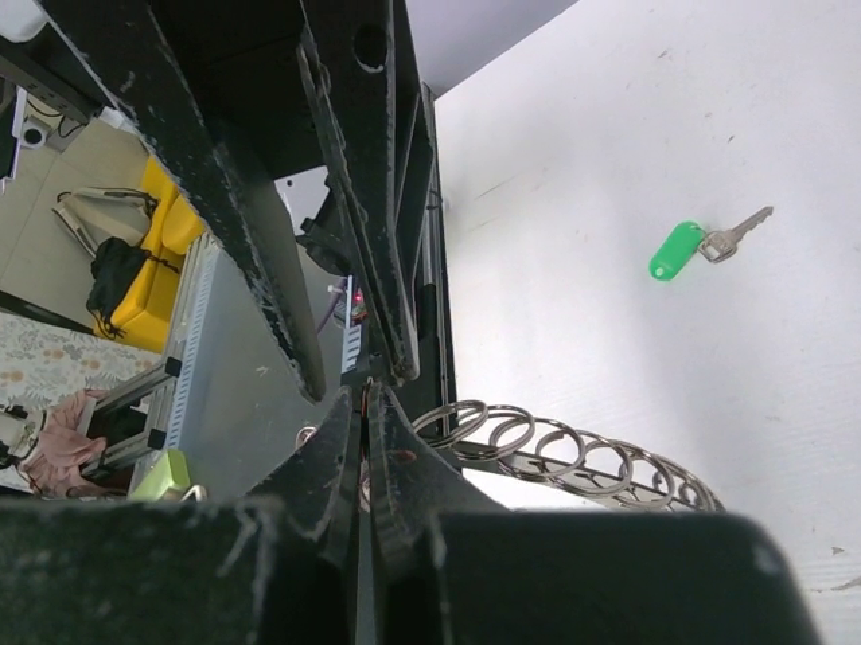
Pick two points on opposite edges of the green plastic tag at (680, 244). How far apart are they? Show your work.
True size: about 4.9 cm
Edges: (655, 279), (696, 224)
Size in pixels = sqrt((696 - 655)^2 + (279 - 224)^2) = 69 px
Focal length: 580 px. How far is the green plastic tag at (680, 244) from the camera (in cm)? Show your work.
Distance = focal length * true size / size in pixels = 580 * 4.9 / 69 = 41.2 cm
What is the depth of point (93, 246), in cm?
271.5
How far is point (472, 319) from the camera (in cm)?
56.1
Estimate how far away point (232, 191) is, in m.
0.138
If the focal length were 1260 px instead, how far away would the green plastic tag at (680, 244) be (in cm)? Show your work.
Distance = focal length * true size / size in pixels = 1260 * 4.9 / 69 = 89.5 cm
